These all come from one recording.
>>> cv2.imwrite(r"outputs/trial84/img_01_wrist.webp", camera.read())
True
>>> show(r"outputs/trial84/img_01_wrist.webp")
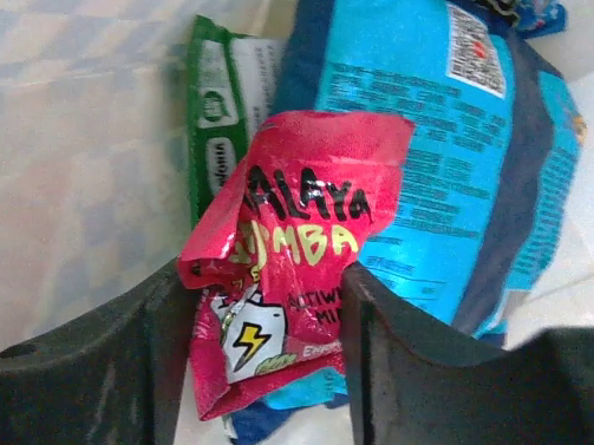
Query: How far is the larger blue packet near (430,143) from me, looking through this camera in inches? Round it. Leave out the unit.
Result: 6
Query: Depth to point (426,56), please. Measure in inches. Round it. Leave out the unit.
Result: 6
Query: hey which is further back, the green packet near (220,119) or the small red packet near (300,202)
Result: green packet
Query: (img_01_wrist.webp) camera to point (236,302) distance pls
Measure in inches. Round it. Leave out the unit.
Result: 5
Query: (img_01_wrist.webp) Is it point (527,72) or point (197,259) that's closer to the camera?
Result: point (197,259)
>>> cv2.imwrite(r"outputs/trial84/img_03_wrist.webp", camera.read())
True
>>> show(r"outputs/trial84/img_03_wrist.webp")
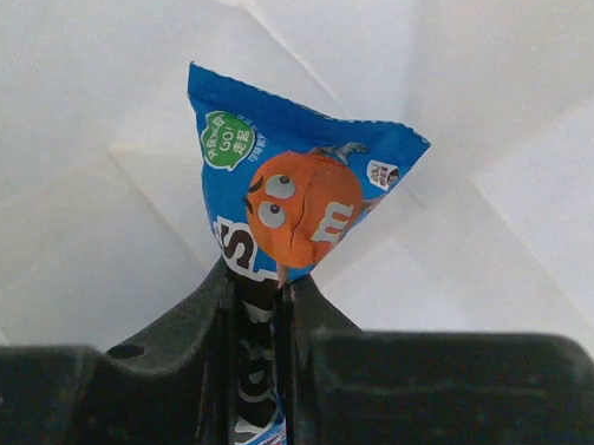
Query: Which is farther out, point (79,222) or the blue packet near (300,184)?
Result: point (79,222)
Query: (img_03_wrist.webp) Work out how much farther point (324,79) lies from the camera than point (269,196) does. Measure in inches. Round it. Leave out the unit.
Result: 5
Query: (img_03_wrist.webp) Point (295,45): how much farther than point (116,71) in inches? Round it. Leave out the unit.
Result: 2
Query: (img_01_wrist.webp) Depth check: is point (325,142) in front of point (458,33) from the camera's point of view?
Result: yes
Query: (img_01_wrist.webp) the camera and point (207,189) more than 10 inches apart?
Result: no
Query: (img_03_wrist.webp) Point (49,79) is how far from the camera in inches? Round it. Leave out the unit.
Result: 7
